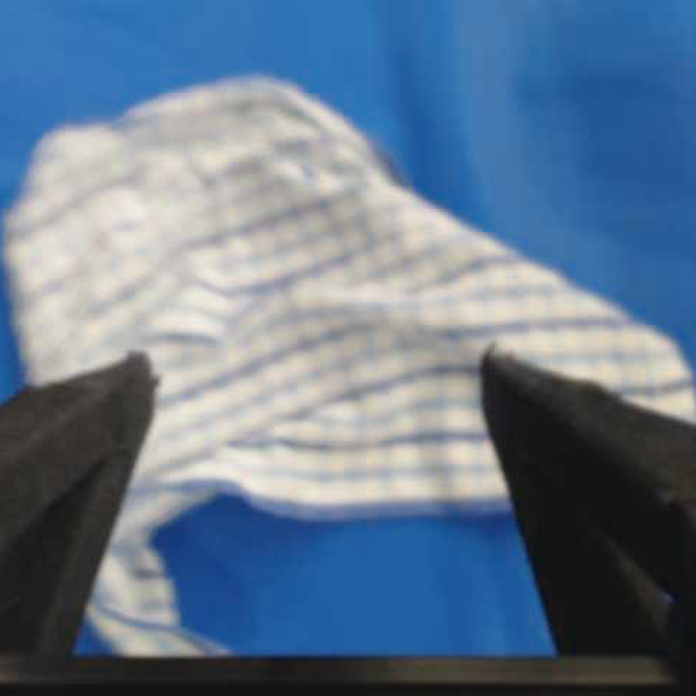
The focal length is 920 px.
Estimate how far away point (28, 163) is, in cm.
43.0
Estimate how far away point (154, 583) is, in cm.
35.3
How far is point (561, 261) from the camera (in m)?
0.41
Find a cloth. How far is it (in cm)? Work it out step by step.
Pixel: (222, 231)
Edge pixels: (194, 88), (399, 513)
Size in the image = sqrt((399 - 194)**2 + (513 - 88)**2) = 472 px
True size ~ 20.6 cm
Distance = focal length * true size / size in the image = 920 * 20.6 / 472 = 40.2 cm
